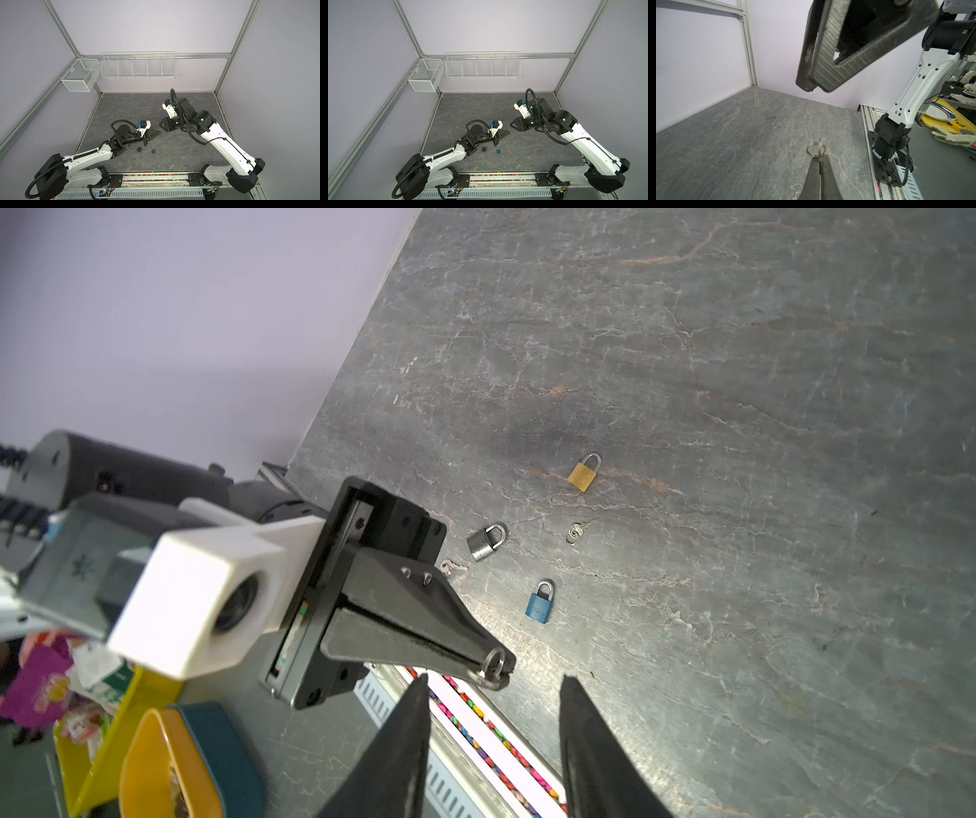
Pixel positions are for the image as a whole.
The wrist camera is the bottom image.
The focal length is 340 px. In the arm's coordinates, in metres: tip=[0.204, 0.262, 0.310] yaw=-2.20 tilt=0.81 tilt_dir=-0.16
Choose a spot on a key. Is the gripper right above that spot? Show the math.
Key: pixel (491, 671)
Going straight down, the gripper lands at: (613, 618)
Offset right in the picture ~ -0.022 m
Offset up in the picture ~ -0.005 m
Picture right, in the arm's axes = (cos(yaw), sin(yaw)) = (cos(-2.20), sin(-2.20)) = (-0.589, -0.808)
Picture up, in the arm's axes = (-sin(yaw), cos(yaw)) = (0.808, -0.589)
Move = offset right * picture right + offset up * picture up = -0.022 * (-0.589, -0.808) + (-0.005) * (0.808, -0.589) = (0.009, 0.021) m
Goal = tip + move = (0.204, 0.262) + (0.009, 0.021) = (0.213, 0.283) m
Length of the move = sqrt(0.009**2 + 0.021**2) = 0.023 m
Lined up (within 0.02 m)? 0.023 >= 0.02, so no
